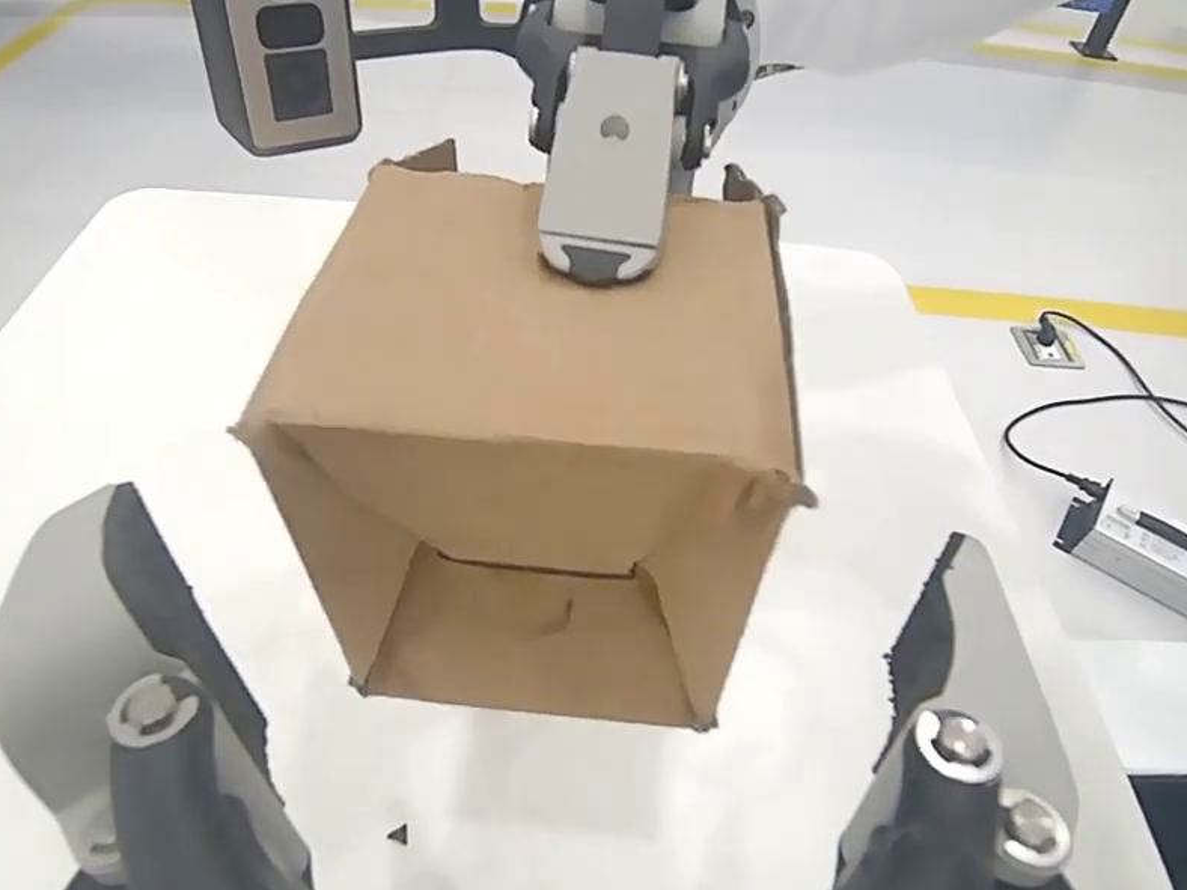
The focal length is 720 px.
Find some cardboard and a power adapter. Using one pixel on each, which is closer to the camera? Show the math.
Cardboard: pixel (533, 491), depth ~ 10.7 cm
Power adapter: pixel (1124, 541), depth ~ 107.9 cm
Comparison: 10.7 < 107.9
Closer: cardboard
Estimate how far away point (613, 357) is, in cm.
10.7
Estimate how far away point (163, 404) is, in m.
0.398
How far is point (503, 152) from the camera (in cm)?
188.5
